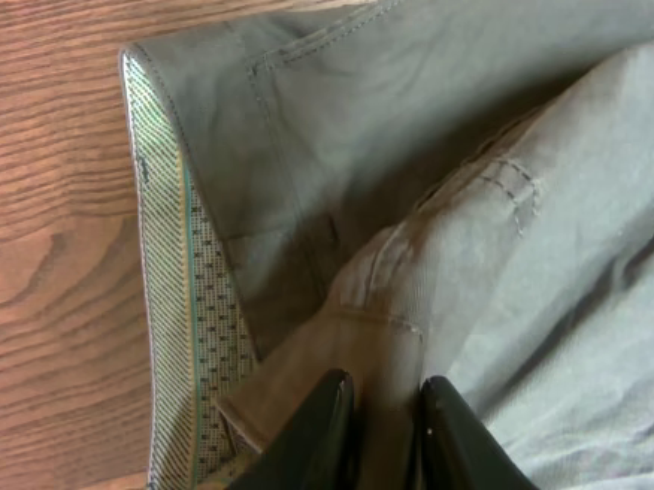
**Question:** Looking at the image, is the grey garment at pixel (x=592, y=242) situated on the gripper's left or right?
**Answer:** right

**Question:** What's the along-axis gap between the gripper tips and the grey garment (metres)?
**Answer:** 0.117 m

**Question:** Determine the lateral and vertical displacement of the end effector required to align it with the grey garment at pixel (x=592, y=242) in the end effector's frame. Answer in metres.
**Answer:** right: 0.089 m, then down: 0.030 m

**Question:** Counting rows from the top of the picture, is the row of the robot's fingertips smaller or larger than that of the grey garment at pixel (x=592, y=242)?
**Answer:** larger

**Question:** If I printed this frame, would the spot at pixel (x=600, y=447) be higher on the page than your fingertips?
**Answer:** no

